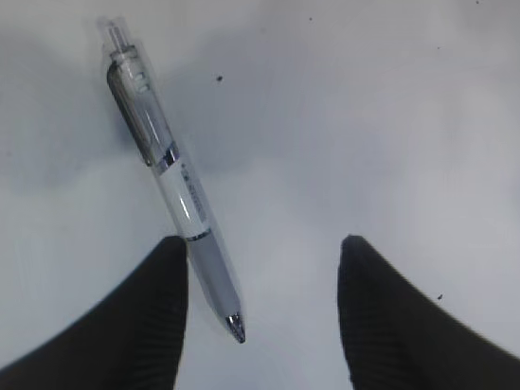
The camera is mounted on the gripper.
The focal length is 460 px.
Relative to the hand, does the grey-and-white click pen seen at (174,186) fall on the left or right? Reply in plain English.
To center on the grey-and-white click pen seen at (174,186), the arm must translate left.
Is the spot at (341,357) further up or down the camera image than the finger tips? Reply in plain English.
In the camera image, the spot at (341,357) appears further down.
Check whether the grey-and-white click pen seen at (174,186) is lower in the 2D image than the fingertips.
No.
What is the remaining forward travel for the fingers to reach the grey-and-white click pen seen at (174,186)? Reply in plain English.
Measured along the approach axis, the fingertips are short of the grey-and-white click pen seen at (174,186) by 7.5 centimeters.
